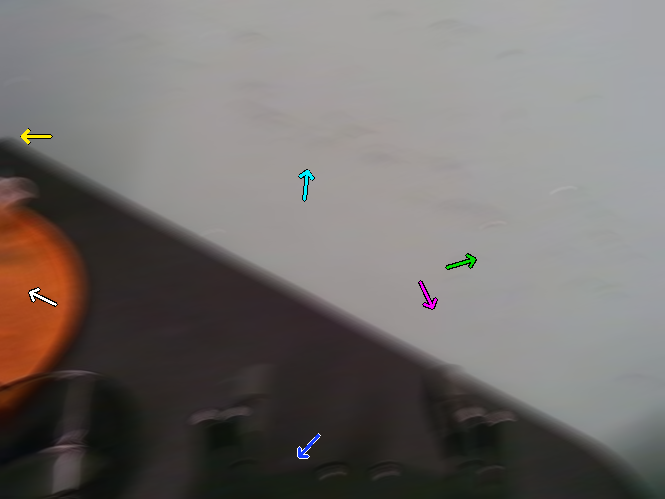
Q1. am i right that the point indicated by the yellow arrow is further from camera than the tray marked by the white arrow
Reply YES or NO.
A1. YES.

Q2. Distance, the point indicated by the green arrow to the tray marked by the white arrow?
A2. 37.2 centimetres.

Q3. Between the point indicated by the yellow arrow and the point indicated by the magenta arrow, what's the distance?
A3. 53.4 centimetres.

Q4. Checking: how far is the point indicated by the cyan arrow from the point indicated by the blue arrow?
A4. 25.8 centimetres.

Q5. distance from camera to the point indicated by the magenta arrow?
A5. 41.9 centimetres.

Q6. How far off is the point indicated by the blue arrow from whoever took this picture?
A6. 27.4 centimetres.

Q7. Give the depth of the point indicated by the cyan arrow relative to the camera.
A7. 40.8 centimetres.

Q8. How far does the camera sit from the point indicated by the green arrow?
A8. 38.9 centimetres.

